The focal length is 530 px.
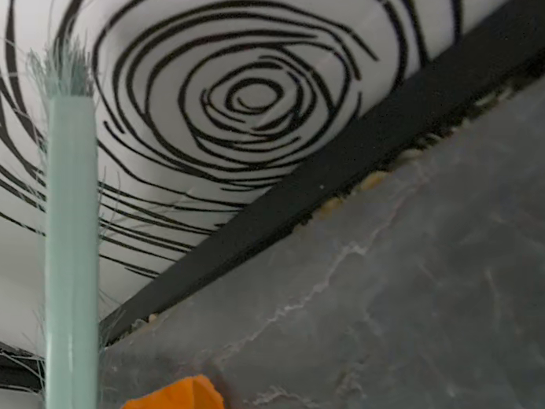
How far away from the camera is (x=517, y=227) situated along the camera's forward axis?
0.498 ft

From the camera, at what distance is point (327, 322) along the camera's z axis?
0.190m

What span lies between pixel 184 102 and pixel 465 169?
4.31 inches

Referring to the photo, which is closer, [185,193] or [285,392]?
[285,392]

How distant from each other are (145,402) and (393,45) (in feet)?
0.542

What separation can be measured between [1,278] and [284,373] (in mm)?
273

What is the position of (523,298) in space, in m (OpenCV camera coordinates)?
(0.052, 0.021, 0.146)

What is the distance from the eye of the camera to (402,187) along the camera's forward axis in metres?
0.180

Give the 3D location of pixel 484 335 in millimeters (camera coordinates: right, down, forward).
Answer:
(46, 30, 150)

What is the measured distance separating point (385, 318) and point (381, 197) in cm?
3.5

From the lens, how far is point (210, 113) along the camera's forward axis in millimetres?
235

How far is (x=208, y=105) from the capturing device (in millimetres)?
231

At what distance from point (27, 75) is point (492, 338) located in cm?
17.8

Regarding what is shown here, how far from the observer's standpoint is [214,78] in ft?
0.721

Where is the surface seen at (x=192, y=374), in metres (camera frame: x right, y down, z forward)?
(-0.037, 0.076, 0.250)

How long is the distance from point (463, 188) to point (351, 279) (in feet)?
0.131

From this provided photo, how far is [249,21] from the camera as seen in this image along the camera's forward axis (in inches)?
7.86

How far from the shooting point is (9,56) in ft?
0.648

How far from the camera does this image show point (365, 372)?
0.173 m
